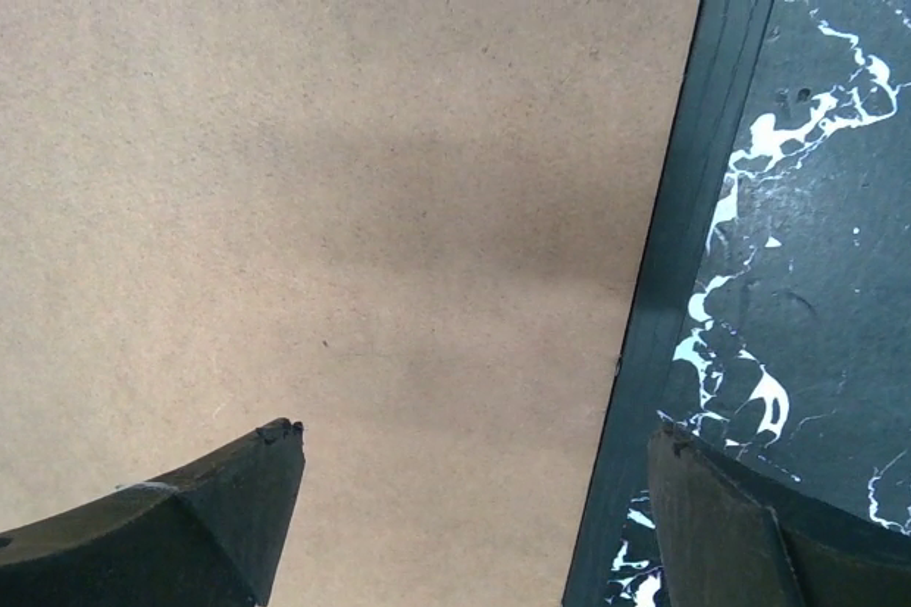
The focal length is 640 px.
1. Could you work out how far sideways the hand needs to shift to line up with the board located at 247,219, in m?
Left: 0.073 m.
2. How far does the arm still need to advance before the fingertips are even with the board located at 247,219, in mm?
About 83 mm.
